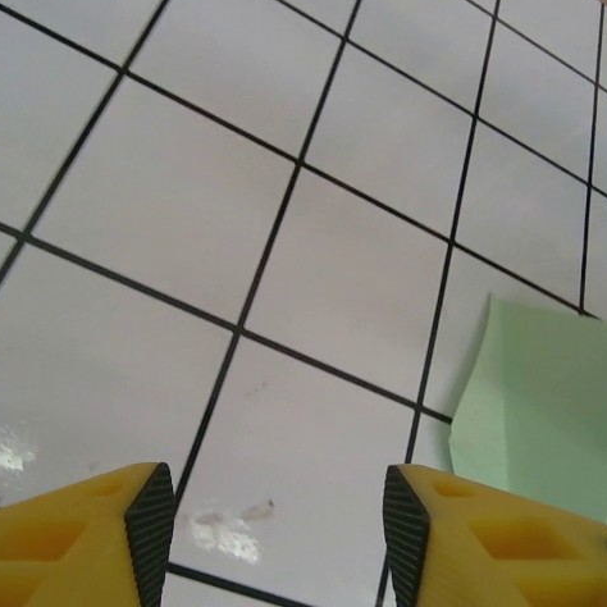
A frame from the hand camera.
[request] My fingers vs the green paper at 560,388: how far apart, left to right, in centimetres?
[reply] 16.2 right
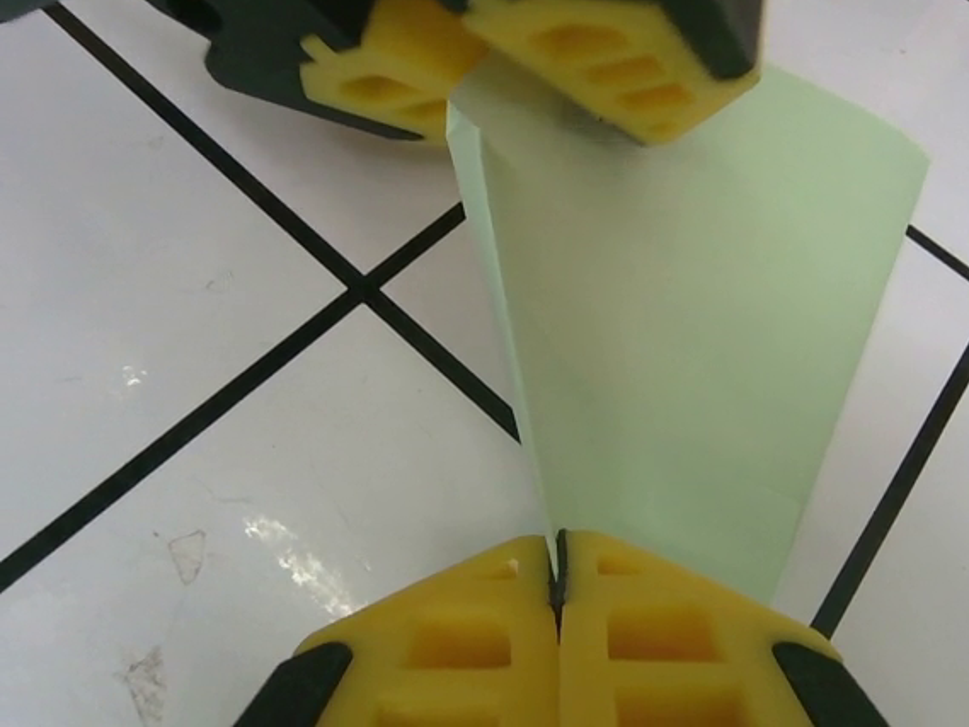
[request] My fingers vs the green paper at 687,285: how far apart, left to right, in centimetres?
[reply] 2.6 right
